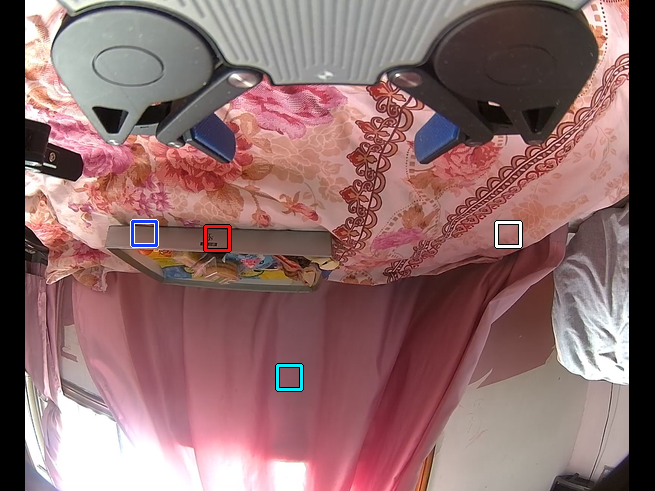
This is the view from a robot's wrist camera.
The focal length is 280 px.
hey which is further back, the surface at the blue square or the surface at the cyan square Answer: surface at the cyan square
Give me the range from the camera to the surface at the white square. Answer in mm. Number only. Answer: 393
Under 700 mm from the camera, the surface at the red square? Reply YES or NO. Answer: YES
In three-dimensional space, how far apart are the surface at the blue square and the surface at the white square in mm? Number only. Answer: 566
